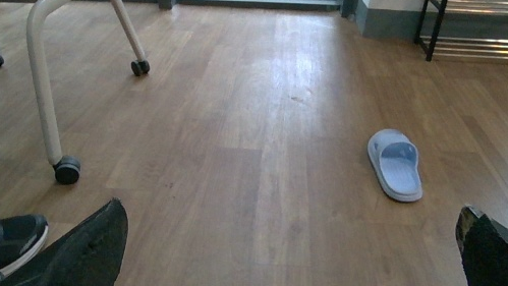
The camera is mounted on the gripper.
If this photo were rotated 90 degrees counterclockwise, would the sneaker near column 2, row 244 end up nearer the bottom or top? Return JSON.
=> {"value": "bottom"}
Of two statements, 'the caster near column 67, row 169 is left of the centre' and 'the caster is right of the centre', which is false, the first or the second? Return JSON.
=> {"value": "the second"}
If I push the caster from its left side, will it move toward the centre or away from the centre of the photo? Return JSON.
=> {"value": "toward the centre"}
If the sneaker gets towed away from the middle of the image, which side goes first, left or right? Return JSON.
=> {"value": "left"}
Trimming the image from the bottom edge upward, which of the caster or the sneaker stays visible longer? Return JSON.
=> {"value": "the caster"}
